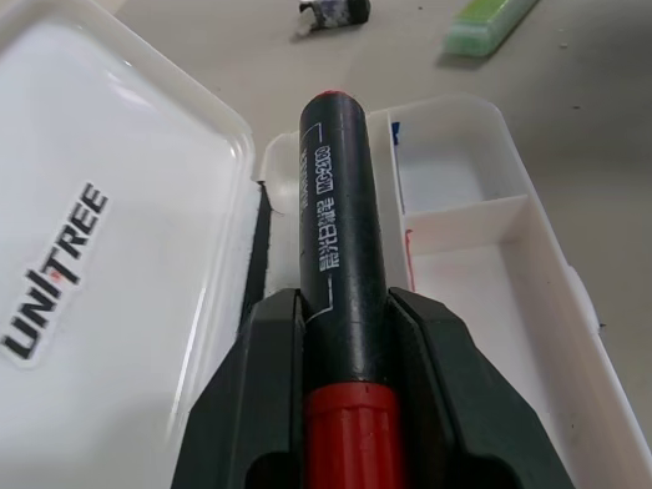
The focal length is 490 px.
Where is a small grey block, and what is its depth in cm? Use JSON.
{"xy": [335, 4], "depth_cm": 26.1}
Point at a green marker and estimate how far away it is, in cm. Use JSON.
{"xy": [498, 9], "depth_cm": 22.0}
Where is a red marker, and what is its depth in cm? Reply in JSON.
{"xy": [343, 311], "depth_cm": 8.8}
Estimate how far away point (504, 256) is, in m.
0.14
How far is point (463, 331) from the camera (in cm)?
7.5
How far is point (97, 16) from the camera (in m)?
0.17
